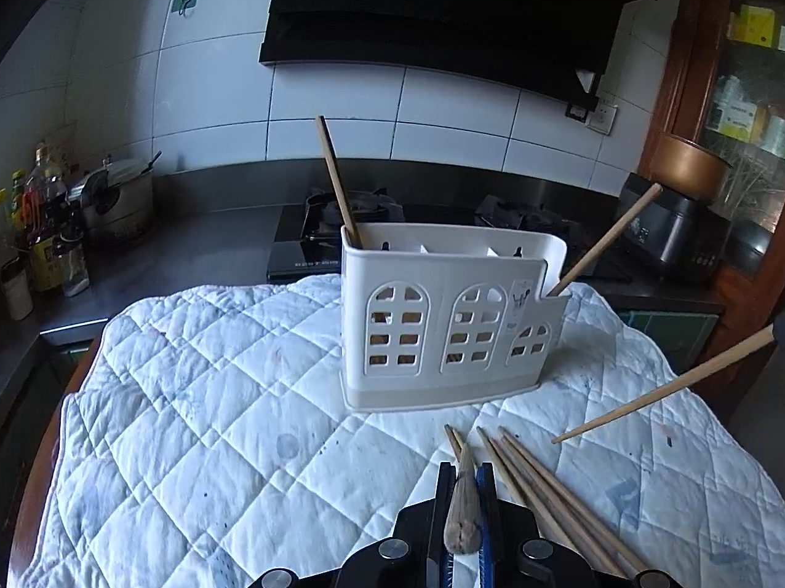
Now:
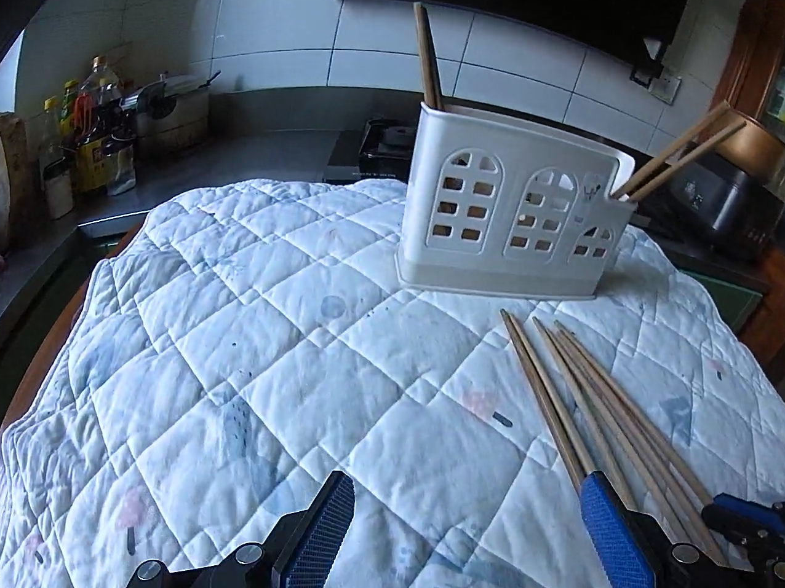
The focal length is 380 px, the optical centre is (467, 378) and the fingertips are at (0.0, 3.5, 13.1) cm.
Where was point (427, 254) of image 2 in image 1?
[367, 382]
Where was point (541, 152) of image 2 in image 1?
[464, 273]
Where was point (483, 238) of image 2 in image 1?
[418, 361]
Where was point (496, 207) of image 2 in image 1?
[426, 332]
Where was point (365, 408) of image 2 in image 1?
[329, 551]
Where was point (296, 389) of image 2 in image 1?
[268, 540]
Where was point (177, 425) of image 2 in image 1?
[173, 578]
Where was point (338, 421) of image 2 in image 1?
[308, 567]
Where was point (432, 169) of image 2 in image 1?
[359, 306]
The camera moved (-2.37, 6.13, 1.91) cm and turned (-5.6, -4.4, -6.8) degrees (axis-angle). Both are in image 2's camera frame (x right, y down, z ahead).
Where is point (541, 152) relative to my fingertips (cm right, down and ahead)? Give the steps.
Same point in image 1: (464, 273)
Lens distortion: too large to triangulate
Depth by eye: about 22.6 cm
Right of the camera: about 5.1 cm
Down from the camera: about -15.6 cm
Offset = (right, down, depth) - fingertips = (5.1, -15.6, 22.6) - (0.0, 3.5, 13.1) = (5.1, -19.1, 9.5) cm
Would the fingertips close on that exact spot? no
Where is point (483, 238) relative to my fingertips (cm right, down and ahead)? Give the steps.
Same point in image 1: (418, 361)
Lens distortion: too large to triangulate
Depth by eye: about 27.4 cm
Right of the camera: about 1.2 cm
Down from the camera: about -10.6 cm
Offset = (right, down, depth) - fingertips = (1.2, -10.6, 27.4) - (0.0, 3.5, 13.1) = (1.2, -14.1, 14.3) cm
Would the fingertips close on that exact spot? no
